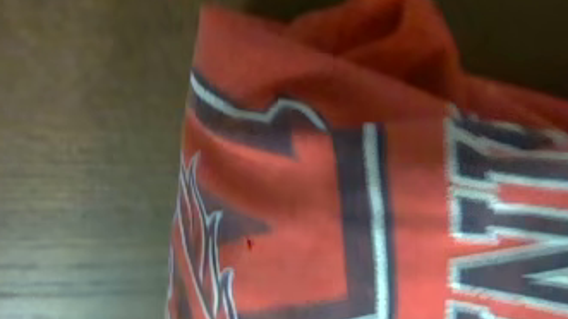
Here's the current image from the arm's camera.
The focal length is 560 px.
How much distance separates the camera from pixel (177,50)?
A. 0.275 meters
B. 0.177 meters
B. 0.177 meters
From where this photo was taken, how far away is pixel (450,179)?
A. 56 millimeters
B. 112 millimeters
B. 112 millimeters
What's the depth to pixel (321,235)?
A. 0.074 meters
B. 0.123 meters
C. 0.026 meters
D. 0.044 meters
B. 0.123 meters
